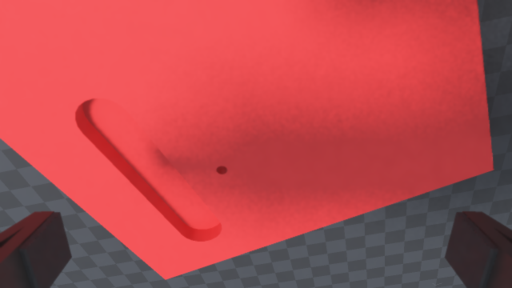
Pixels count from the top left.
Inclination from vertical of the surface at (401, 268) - 90 degrees
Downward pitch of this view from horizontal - 54 degrees
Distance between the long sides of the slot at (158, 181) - 0.7 in
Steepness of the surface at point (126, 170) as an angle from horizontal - 89 degrees
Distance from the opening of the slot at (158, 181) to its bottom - 0.3 in
